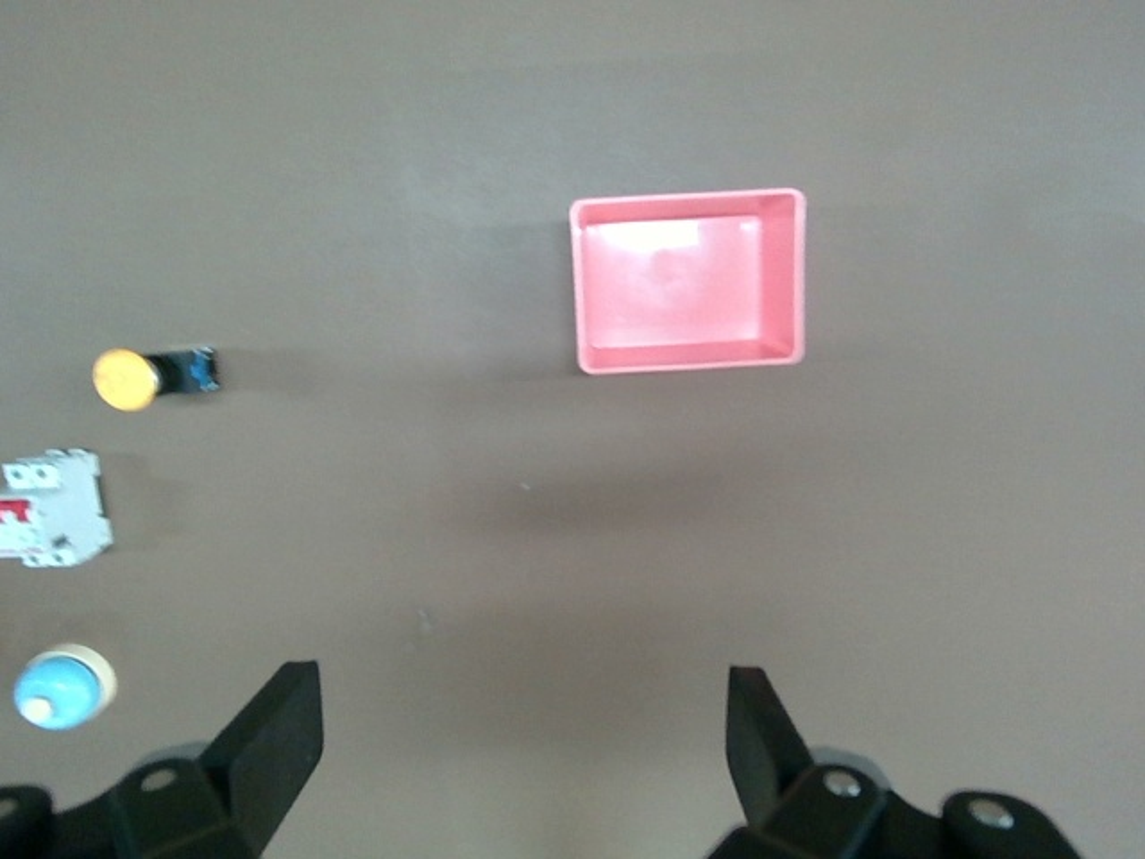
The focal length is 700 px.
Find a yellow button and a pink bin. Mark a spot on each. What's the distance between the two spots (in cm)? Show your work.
Yellow button: pixel (129, 383), depth ≈ 43.5 cm
Pink bin: pixel (689, 278), depth ≈ 50.4 cm
Difference across the image ≈ 37.4 cm
Depth difference = 50.4 - 43.5 = 6.9 cm
Distance = sqrt(difference across the image^2 + depth difference^2) = sqrt(37.4^2 + 6.9^2) = 38.0 cm
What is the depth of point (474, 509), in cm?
53.9
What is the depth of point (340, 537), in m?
0.543
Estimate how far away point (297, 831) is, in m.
0.596
